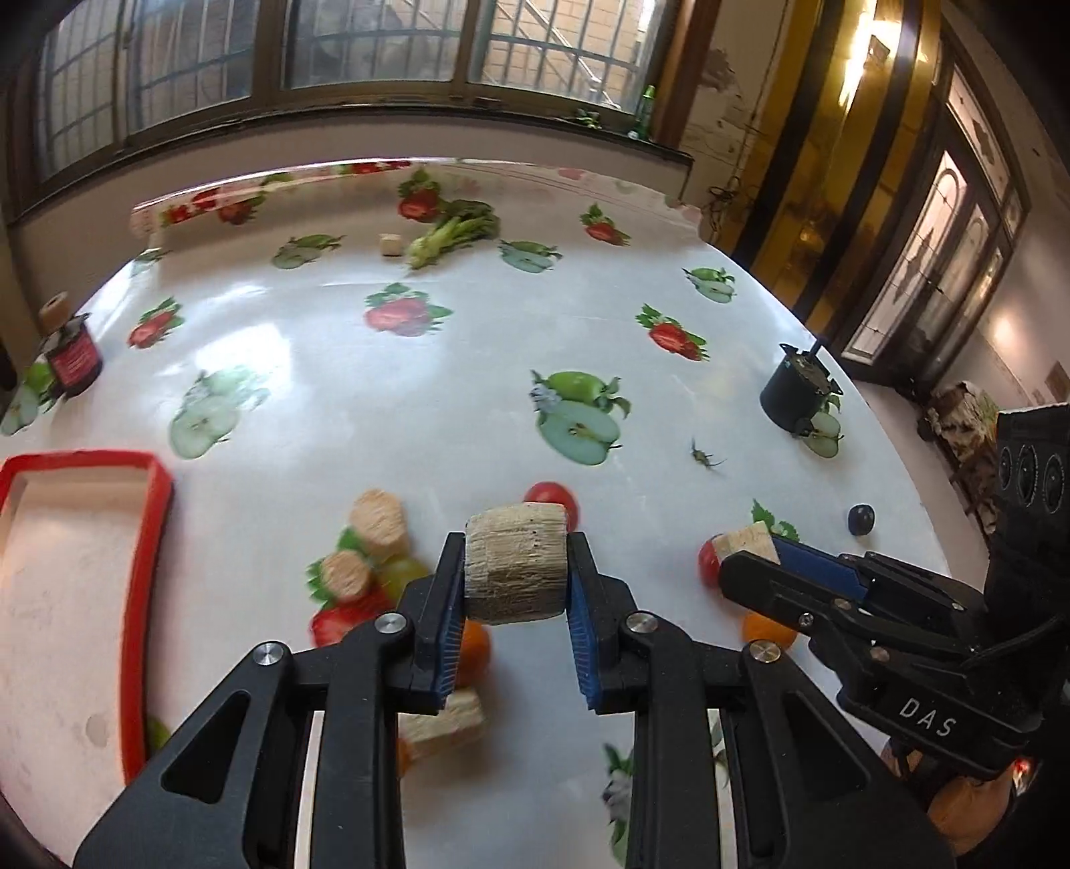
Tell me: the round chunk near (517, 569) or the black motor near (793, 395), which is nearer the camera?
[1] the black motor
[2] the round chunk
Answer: [2] the round chunk
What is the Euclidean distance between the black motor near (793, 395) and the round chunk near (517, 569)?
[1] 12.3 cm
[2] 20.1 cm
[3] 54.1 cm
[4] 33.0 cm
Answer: [4] 33.0 cm
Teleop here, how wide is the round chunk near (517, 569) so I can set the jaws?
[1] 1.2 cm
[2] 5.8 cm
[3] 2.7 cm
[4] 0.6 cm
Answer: [3] 2.7 cm
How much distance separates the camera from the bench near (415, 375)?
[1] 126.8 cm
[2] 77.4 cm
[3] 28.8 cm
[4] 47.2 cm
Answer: [3] 28.8 cm
